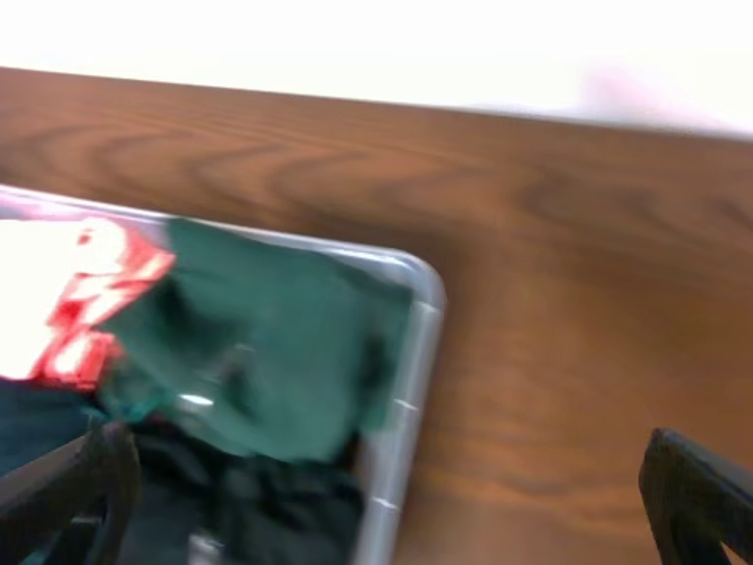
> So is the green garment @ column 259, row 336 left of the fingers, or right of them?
left
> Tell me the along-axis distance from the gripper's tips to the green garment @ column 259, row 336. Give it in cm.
18.8
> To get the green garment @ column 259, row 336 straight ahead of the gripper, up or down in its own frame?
down
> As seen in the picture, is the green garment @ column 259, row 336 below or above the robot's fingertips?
above
